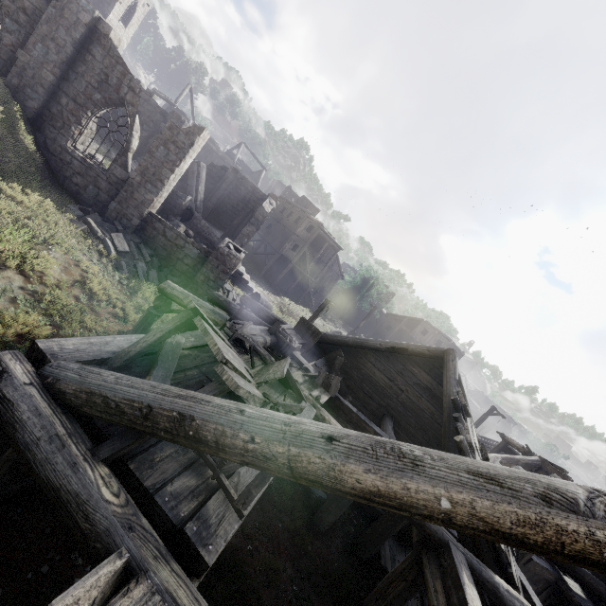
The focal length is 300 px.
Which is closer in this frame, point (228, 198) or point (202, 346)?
point (202, 346)

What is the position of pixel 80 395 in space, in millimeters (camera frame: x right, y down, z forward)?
(-1994, 825, 2709)

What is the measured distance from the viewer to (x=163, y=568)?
2.32m

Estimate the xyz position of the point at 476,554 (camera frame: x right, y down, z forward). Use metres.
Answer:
(5.10, 7.38, 8.89)

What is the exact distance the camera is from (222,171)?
31547 millimetres

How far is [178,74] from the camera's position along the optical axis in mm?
69312

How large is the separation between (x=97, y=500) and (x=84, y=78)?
16490 millimetres

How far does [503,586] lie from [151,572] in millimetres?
7223

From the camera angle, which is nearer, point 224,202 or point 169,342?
point 169,342

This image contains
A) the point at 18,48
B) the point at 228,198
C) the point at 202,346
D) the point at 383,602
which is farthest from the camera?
the point at 228,198

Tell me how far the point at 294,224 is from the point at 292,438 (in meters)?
35.3

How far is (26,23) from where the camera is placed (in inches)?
462

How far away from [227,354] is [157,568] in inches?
83.8

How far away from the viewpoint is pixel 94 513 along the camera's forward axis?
236cm

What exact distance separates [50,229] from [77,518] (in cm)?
1126

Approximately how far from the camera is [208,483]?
341 cm

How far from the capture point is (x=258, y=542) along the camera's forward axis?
729cm

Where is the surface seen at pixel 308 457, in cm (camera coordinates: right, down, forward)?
(4, 107, 210)

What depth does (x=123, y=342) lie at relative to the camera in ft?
13.9

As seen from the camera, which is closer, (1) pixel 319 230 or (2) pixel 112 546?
(2) pixel 112 546

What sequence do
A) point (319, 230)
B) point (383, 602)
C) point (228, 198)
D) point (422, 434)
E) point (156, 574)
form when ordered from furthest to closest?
point (319, 230) → point (228, 198) → point (422, 434) → point (383, 602) → point (156, 574)

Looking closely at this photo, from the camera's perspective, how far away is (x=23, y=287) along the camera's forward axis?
26.2 ft

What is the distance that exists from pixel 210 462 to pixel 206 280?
12867 mm
